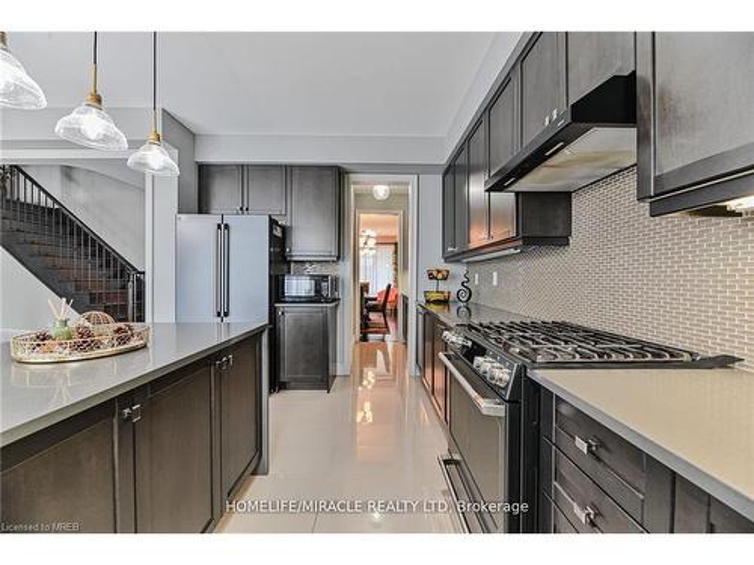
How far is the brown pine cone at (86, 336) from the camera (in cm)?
153.5
